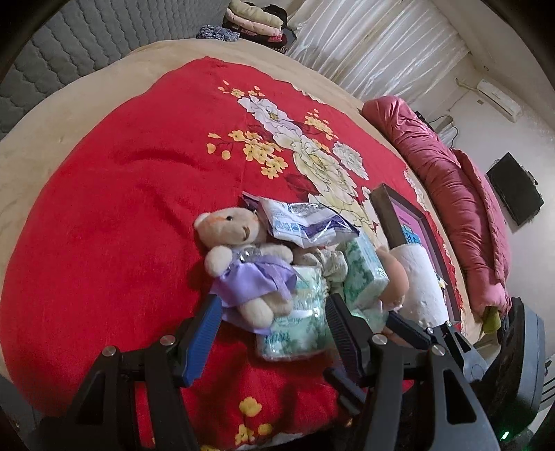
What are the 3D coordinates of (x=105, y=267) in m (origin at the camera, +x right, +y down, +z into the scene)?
(-0.119, 0.017, 0.114)

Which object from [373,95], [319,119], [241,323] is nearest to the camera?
[241,323]

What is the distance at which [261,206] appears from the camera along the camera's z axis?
7.13 inches

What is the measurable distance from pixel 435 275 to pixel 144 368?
303 millimetres

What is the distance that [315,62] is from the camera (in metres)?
1.906

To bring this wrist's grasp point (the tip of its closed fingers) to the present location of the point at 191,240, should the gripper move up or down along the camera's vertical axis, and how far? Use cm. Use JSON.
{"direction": "up", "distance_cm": 3.6}

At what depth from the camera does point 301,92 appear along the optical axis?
0.546 m

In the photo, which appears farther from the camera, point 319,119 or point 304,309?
point 319,119

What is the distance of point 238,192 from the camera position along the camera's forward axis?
0.219 metres

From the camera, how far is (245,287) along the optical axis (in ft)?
0.429

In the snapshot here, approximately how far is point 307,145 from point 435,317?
35.9 centimetres

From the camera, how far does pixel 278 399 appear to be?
0.442ft

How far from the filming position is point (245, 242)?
0.153 metres

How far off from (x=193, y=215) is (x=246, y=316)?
0.325ft

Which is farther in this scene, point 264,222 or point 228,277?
point 264,222

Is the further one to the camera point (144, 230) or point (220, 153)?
point (220, 153)

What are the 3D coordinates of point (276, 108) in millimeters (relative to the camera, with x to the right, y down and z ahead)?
(2, -299, 409)

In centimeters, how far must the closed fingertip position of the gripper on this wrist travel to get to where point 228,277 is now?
3.3

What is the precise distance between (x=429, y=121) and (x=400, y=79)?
1.025 metres

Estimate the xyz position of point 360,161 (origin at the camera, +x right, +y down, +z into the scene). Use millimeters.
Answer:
(214, -203, 479)

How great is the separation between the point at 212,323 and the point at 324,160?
36.3cm

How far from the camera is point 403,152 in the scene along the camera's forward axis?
0.935m

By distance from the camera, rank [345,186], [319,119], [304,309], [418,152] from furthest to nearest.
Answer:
[418,152] > [319,119] > [345,186] > [304,309]

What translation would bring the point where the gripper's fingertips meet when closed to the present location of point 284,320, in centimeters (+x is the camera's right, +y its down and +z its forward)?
(0.7, 2.3, 1.8)

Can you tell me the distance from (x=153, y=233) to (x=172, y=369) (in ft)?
0.382

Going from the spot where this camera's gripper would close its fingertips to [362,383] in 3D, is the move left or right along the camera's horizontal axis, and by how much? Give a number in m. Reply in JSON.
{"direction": "right", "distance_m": 0.033}

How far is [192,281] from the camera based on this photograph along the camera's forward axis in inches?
5.81
